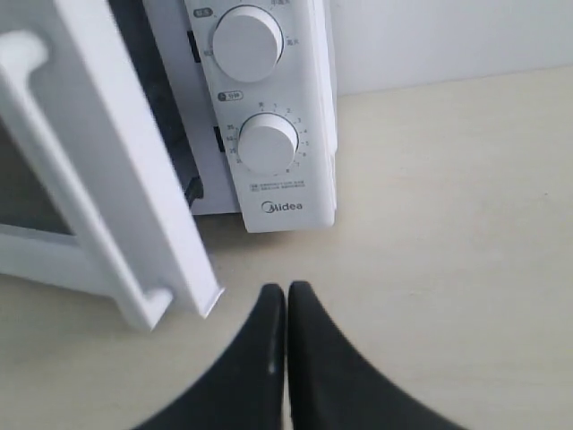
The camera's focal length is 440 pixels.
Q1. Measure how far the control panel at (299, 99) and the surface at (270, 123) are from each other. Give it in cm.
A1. roughly 3 centimetres

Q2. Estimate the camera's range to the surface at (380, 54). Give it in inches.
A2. roughly 24 inches

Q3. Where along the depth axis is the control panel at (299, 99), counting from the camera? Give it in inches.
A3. roughly 12 inches

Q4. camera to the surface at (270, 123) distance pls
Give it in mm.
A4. roughly 320 millimetres

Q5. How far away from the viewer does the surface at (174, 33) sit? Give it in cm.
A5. roughly 31 centimetres

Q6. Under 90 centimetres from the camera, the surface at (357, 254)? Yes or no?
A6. yes

